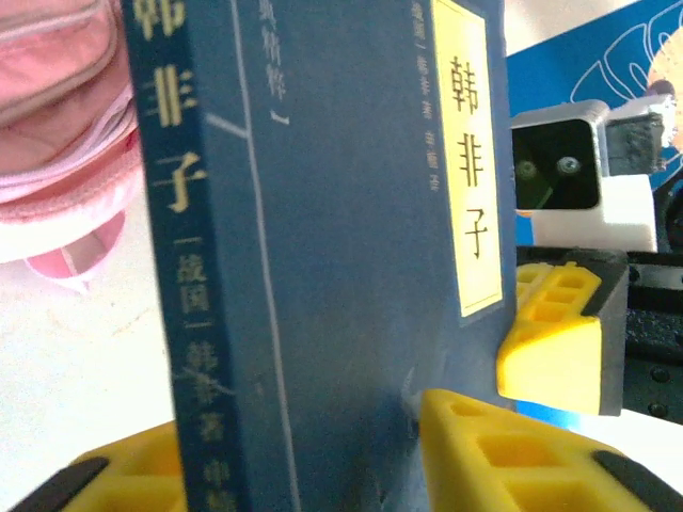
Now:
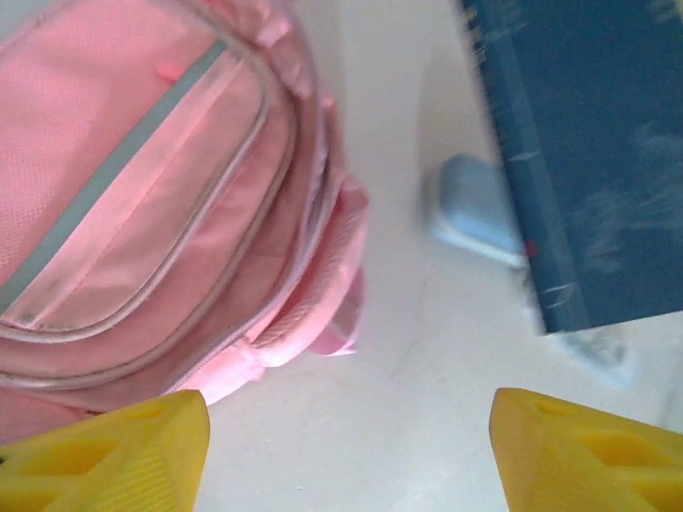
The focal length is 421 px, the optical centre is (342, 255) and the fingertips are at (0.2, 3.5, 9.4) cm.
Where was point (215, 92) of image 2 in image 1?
out of view
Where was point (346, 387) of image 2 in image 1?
[58, 326]
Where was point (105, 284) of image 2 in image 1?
out of view
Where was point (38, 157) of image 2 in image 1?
out of view
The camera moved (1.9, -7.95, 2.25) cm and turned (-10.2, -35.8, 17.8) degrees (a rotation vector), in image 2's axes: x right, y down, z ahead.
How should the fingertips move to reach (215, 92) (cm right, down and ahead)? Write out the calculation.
Same point in image 1: out of view, so can't triangulate
Depth by eye: about 26.8 cm
Right of the camera: about -8.2 cm
Down from the camera: about -10.5 cm
Offset = (right, down, depth) - fingertips = (-8.2, -10.5, 26.8) - (0.2, 3.5, 9.4) = (-8.4, -14.0, 17.4) cm
Would the fingertips close on that exact spot? no
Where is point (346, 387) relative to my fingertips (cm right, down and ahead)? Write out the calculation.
Same point in image 1: (58, 326)
Lens distortion: small
Without the rotation = (58, 326) rotated by (10.2, 35.8, -17.8) degrees = (372, 275)
Disparity in y = 275 - 387 = -112 px
Pixels from centre = 275 - 255 = 20 px
Depth = (focal length * move down - pixels from centre * move ahead) / disparity = (421 * (-7.95) - 20 * 2.25) / (-112) = (-3346.95 - 45) / (-112) = -3391.95 / (-112) = 30.3 cm
Right of the camera = (x - centre x) * depth / focal length = (346 - 342) * 30.3 / 421 = 0.3 cm
Down from the camera = (y - centre y) * depth / focal length = (387 - 255) * 30.3 / 421 = 9.5 cm
Offset = (right, down, depth) - fingertips = (0.3, 9.5, 30.3) - (0.2, 3.5, 9.4) = (0.1, 6.0, 20.9) cm
Would the fingertips close on that exact spot? no
